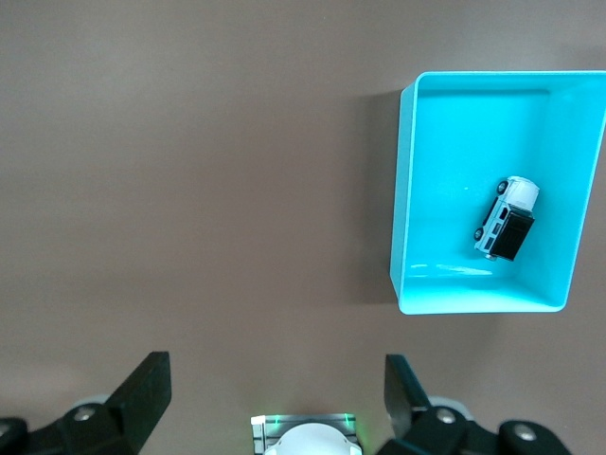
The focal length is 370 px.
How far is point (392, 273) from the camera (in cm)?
57.5
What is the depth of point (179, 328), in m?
0.636
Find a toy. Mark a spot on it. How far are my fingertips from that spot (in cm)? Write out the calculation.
Where the fingertips would meet: pixel (281, 362), depth: about 16.4 cm
Toy: pixel (499, 237), depth: about 54.5 cm
Forward = object depth - fingertip depth = 54.5 - 16.4 = 38.1 cm
Right of the fingertips: about 30.1 cm
Down from the fingertips: about -4.7 cm
Total distance = sqrt(forward^2 + right^2 + down^2) = sqrt(38.1^2 + 30.1^2 + (-4.7)^2) = 48.8 cm
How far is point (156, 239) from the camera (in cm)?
59.0
